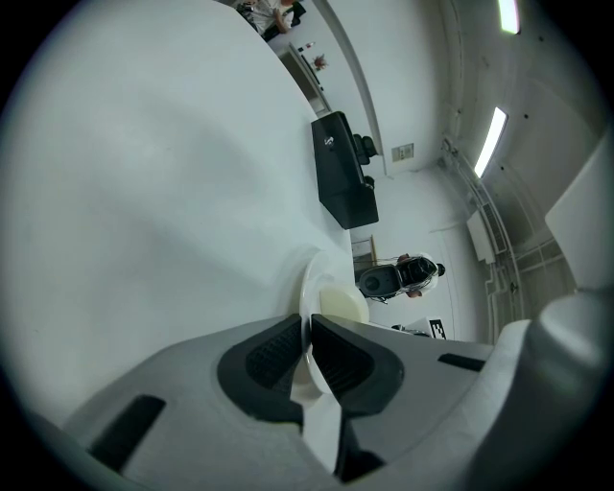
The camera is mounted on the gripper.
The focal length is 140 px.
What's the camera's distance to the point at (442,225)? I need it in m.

~2.181 metres.

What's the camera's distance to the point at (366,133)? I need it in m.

~2.128 metres.

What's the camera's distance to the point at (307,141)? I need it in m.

~0.220 metres.

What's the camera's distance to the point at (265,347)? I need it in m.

~0.064 metres.

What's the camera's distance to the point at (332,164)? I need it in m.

~0.213 metres.

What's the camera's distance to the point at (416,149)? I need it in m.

~2.210 metres.

